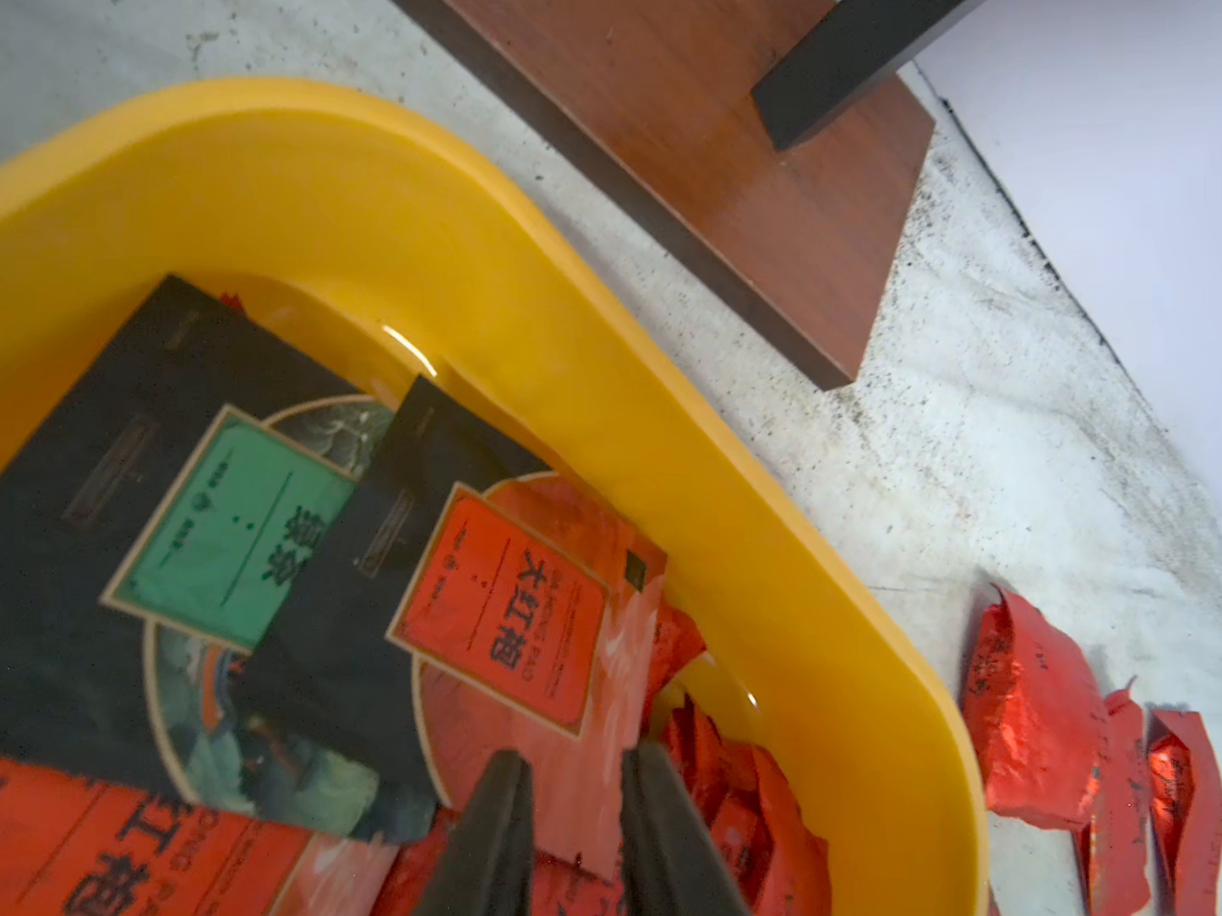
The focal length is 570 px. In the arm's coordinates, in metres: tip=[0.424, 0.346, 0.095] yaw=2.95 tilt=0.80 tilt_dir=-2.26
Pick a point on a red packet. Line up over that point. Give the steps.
Red packet: at (1031, 703)
Where the gripper would land: (513, 737)
Gap right in the picture: about 0.233 m
Gap up in the picture: about -0.012 m (measured in the arm's xy plane; from this camera angle, the point appears above the landing spot)
Picture right, in the arm's axes = (cos(yaw), sin(yaw)) = (cos(2.95), sin(2.95)) = (-0.982, 0.190)
Picture up, in the arm's axes = (-sin(yaw), cos(yaw)) = (-0.190, -0.982)
Move = gap right * picture right + gap up * picture up = 0.233 * (-0.982, 0.190) + (-0.012) * (-0.190, -0.982) = (-0.227, 0.056) m
Target = tip + move = (0.424, 0.346) + (-0.227, 0.056) = (0.197, 0.402) m
Length of the move = sqrt((-0.227)^2 + 0.056^2) = 0.234 m
Lined up to begin with (within 0.02 m)? 0.234 >= 0.02, so no
